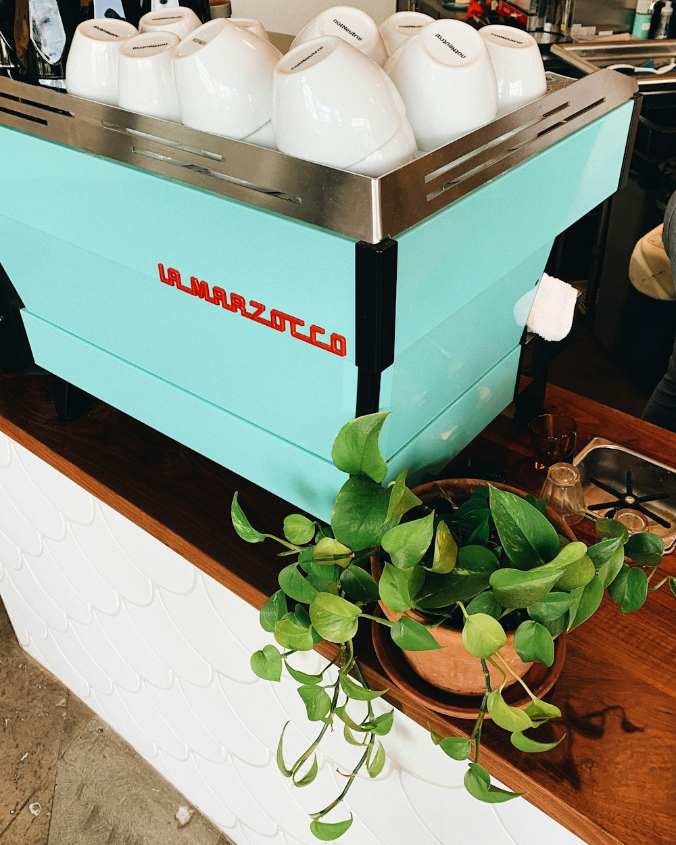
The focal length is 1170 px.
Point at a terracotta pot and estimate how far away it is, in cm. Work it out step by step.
Pixel: (455, 652)
Edge pixels: (455, 693), (470, 478)
Size in pixels = √((470 − 455)² + (693 − 478)²) = 216 px
True size ≈ 19.8 cm
Distance from the camera = focal length × true size ÷ size in pixels = 1170 × 19.8 ÷ 216 = 107.2 cm
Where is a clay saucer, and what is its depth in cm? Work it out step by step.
Pixel: (455, 702)
Edge pixels: (385, 672), (551, 688)
Size in pixels = √((551 − 385)² + (688 − 672)²) = 167 px
True size ≈ 15.7 cm
Distance from the camera = focal length × true size ÷ size in pixels = 1170 × 15.7 ÷ 167 = 110.0 cm
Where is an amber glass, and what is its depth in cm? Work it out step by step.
Pixel: (553, 439)
Edge pixels: (545, 468), (557, 414)
Size in pixels = √((557 − 545)² + (468 − 414)²) = 55 px
True size ≈ 6.6 cm
Distance from the camera = focal length × true size ÷ size in pixels = 1170 × 6.6 ÷ 55 = 140.4 cm
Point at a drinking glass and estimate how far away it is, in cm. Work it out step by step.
Pixel: (564, 492)
Edge pixels: (556, 464), (574, 524)
Size in pixels = √((574 − 556)² + (524 − 464)²) = 63 px
True size ≈ 6.9 cm
Distance from the camera = focal length × true size ÷ size in pixels = 1170 × 6.9 ÷ 63 = 128.1 cm
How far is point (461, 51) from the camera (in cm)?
104.1
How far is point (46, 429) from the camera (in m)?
1.49
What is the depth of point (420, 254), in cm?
101.6
